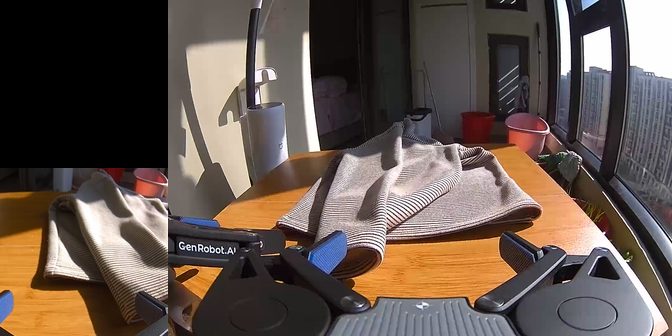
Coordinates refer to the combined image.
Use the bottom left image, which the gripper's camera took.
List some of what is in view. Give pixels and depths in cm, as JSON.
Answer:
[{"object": "white bin", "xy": [63, 173], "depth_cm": 200.2}, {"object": "beige striped knit garment", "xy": [124, 241], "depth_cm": 28.9}, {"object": "sleeve cuff", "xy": [124, 294], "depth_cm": 20.2}]

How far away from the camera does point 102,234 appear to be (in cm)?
29.6

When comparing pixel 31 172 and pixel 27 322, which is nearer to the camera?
pixel 27 322

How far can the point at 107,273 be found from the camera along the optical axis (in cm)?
23.2

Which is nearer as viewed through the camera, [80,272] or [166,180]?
[80,272]

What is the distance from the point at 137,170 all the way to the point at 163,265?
222.5cm

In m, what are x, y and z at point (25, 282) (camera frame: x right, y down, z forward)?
(-0.076, 0.040, 0.240)

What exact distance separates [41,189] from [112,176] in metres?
0.86

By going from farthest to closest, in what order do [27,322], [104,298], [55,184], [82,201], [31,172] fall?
[55,184]
[31,172]
[82,201]
[104,298]
[27,322]

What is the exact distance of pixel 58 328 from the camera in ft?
0.61

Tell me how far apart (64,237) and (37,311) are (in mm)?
147

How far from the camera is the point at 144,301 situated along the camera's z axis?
0.410ft

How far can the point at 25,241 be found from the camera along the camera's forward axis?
320 mm

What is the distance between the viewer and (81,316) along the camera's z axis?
204 mm

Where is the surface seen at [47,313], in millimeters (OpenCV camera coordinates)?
(-40, 68, 203)

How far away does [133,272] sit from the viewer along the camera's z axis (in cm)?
22.4

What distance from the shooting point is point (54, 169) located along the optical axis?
2025 millimetres

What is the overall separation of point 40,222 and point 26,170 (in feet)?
5.14
